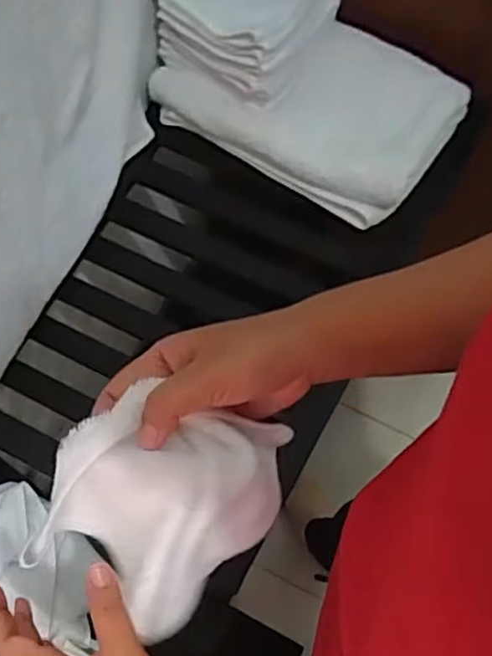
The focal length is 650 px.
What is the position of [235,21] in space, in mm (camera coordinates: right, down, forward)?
(-22, -318, 835)

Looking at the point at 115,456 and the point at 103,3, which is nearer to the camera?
the point at 115,456

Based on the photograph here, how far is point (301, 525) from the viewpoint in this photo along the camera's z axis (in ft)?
4.263

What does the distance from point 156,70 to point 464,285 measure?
64.2 centimetres

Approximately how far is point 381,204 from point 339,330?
498 millimetres

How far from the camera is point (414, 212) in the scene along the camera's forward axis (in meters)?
1.001

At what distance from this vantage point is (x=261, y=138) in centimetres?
88.3

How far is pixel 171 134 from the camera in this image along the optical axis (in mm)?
931

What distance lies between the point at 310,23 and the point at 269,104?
99mm

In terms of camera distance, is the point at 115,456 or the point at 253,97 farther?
the point at 253,97

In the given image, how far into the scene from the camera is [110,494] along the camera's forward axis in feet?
1.198

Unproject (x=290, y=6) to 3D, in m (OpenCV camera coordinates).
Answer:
(0.039, -0.339, 0.862)

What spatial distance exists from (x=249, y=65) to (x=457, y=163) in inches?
12.33

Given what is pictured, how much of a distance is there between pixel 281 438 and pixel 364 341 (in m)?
0.084

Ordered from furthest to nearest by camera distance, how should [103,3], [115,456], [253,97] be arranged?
[253,97] > [103,3] > [115,456]

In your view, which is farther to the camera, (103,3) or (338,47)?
(338,47)

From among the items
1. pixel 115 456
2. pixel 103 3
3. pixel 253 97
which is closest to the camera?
pixel 115 456

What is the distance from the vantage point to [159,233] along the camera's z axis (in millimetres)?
868

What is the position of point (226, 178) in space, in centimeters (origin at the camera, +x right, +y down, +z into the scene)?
(-3.4, -17.6, 92.0)

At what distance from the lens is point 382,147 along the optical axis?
868 mm

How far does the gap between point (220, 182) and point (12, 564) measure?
54.9 centimetres

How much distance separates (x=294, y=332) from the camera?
374 millimetres

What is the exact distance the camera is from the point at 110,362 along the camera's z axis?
0.765 meters
